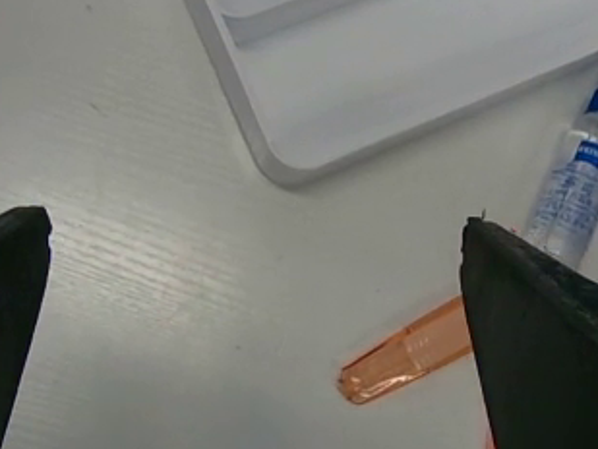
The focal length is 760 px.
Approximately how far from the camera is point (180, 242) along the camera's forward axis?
38.6 centimetres

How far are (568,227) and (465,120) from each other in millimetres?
80

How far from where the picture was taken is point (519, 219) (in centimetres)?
42.0

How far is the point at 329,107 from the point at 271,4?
0.07m

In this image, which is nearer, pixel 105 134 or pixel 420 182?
pixel 105 134

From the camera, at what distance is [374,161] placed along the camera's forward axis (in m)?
0.41

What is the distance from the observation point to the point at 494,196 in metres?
0.42

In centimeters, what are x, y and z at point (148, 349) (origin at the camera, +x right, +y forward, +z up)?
(-7.4, 37.6, -6.0)

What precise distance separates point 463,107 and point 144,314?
190mm

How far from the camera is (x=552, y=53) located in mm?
435

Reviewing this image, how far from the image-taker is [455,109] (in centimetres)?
38.3

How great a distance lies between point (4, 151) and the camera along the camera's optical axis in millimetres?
377

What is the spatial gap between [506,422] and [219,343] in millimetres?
271

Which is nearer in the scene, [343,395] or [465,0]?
[343,395]

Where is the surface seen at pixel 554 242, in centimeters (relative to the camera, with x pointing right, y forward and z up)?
(13.1, 39.7, -0.9)

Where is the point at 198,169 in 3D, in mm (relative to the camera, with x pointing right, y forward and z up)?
(-52, 393, 29)

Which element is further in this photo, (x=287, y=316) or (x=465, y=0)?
(x=465, y=0)

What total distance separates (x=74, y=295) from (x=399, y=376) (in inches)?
6.49

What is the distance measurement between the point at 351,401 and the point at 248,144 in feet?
0.46

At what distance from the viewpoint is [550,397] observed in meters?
0.10

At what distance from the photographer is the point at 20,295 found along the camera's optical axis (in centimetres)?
13.7
